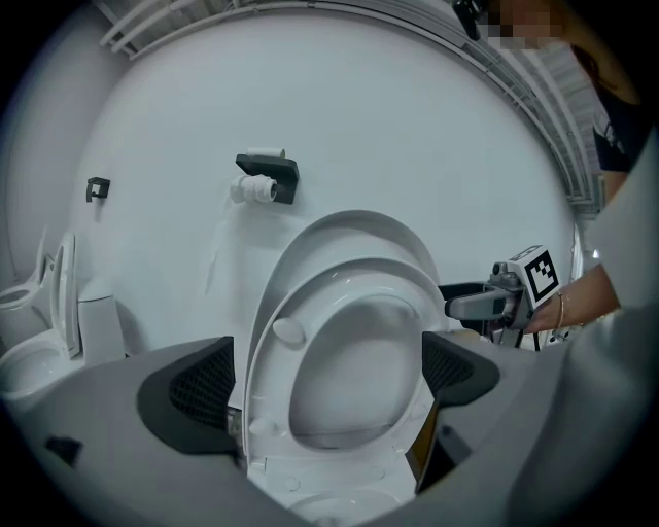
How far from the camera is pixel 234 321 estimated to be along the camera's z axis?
1.552 ft

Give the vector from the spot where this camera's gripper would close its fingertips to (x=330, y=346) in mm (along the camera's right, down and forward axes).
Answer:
(-7, 102, 157)

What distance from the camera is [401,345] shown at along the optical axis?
292 millimetres

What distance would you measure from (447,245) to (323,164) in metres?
0.54

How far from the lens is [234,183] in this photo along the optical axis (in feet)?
1.07

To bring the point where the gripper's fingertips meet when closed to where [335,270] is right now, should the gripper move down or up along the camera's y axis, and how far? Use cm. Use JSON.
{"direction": "up", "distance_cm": 4.3}

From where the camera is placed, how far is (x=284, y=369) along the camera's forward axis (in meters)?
0.18

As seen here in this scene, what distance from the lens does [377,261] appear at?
20.9 centimetres

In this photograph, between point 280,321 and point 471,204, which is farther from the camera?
point 471,204

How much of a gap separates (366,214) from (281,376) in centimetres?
29.3

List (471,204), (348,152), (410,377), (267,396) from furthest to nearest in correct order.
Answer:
(471,204) > (348,152) > (410,377) > (267,396)

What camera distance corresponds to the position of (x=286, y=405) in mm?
182

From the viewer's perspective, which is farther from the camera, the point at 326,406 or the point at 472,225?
the point at 472,225

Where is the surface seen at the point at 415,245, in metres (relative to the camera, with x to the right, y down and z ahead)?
(0.173, -0.034, 0.290)

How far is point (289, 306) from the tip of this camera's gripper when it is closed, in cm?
9.8

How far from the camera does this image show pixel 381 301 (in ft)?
0.91

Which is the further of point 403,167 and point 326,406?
point 403,167

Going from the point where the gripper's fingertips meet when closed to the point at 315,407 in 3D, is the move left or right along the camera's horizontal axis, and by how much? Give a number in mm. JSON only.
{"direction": "left", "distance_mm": 37}

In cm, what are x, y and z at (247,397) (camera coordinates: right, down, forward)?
(-12.3, 20.5, 17.5)

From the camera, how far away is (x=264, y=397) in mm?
178

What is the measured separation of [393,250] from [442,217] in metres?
0.39

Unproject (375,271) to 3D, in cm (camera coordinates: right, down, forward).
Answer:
(6.4, 1.3, 21.3)

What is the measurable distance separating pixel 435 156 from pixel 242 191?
0.69m

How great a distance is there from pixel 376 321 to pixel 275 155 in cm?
45.4

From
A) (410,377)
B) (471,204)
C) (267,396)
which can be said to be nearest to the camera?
(267,396)

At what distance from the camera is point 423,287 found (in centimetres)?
22.5

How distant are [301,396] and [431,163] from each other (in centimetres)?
82.0
